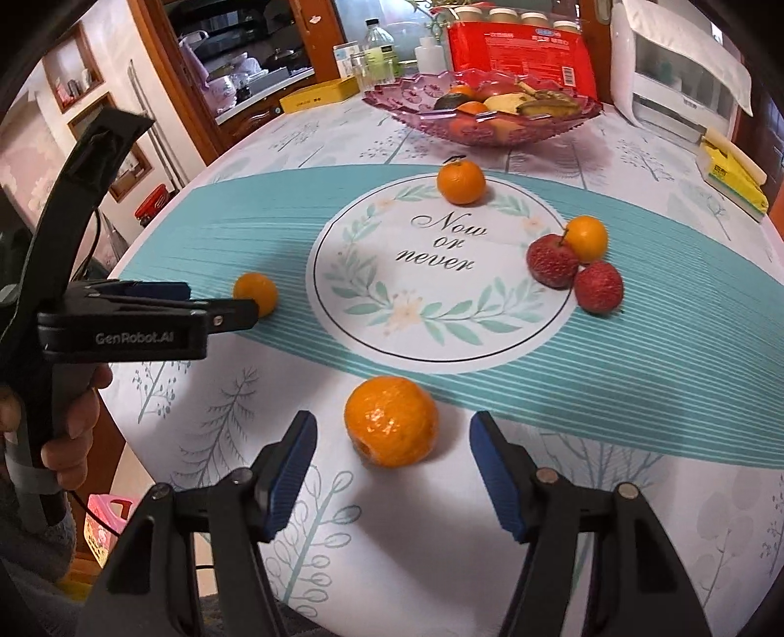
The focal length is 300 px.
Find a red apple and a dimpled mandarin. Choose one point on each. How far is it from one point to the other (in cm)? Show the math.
Red apple: pixel (553, 264), depth ≈ 15.2 cm
Dimpled mandarin: pixel (390, 416), depth ≈ 11.1 cm
Gap in the image plane ≈ 11.9 cm
Depth gap = 15.2 - 11.1 = 4.1 cm
Distance = √(gap in the image plane² + depth gap²) = √(11.9² + 4.1²) = 12.6 cm
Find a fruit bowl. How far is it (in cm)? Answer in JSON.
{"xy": [409, 98], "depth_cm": 31.3}
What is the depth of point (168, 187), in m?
1.076
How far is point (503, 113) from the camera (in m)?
0.174
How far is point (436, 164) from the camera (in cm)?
27.1
